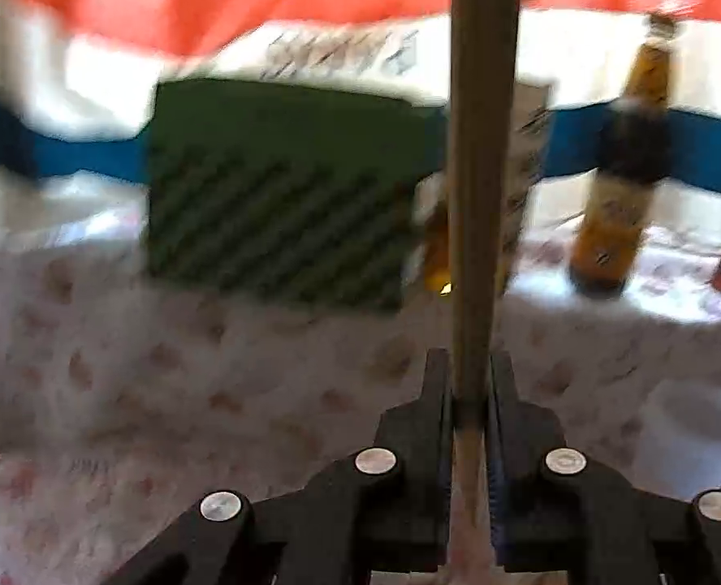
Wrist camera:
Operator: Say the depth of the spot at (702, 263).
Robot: 45.7 centimetres
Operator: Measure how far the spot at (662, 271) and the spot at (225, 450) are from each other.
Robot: 45.6 centimetres
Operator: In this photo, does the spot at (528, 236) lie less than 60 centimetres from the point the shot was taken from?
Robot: Yep
